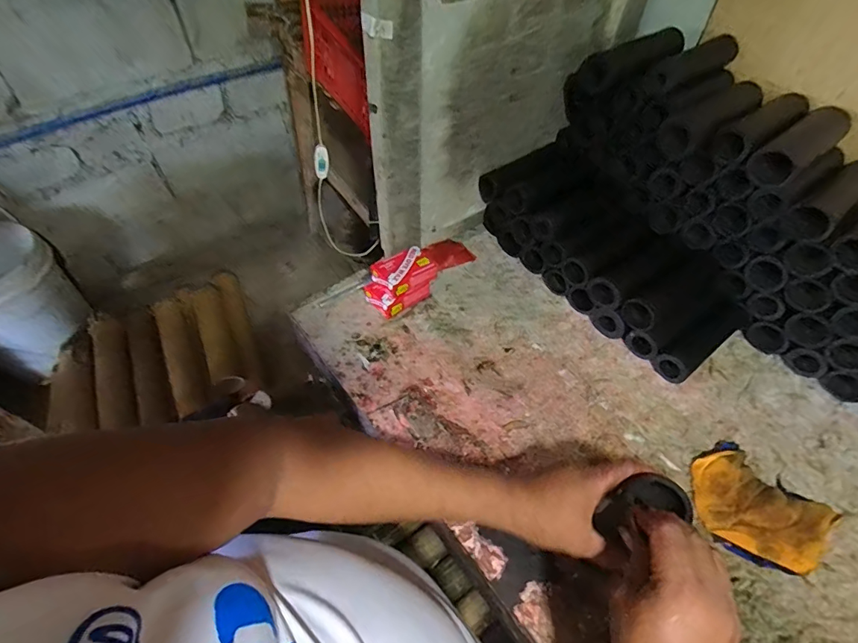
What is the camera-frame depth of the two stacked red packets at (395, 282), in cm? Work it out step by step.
Edges: (367, 301), (433, 262)
Real span across the view ≈ 12.7 cm
Span in the image = √((433 − 367)² + (301 − 262)²) = 77 px
Focal length ≈ 460 px
Distance = focal length × real span ÷ span in the image = 460 × 12.7 ÷ 77 = 75.9 cm
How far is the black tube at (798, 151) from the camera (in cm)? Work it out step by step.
Edges: (752, 182), (847, 112)
Real span across the view ≈ 16.4 cm
Span in the image = √((847 − 752)² + (182 − 112)²) = 118 px
Distance = focal length × real span ÷ span in the image = 460 × 16.4 ÷ 118 = 63.9 cm
